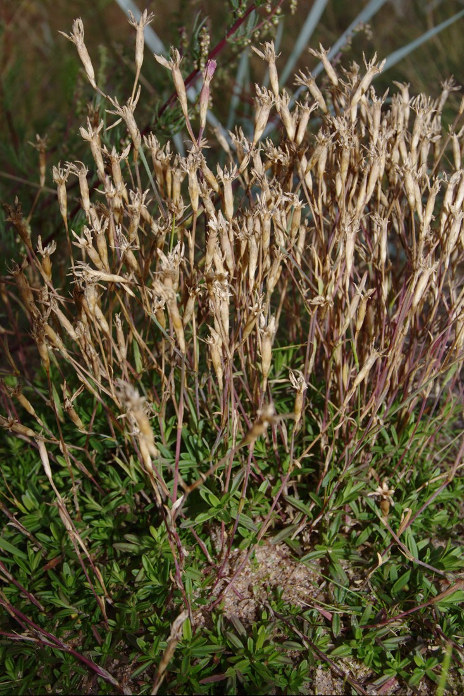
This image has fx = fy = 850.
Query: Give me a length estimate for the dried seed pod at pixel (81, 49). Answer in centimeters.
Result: close to 1.7 cm
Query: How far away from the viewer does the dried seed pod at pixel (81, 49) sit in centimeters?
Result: It's roughly 20.2 cm from the lens.
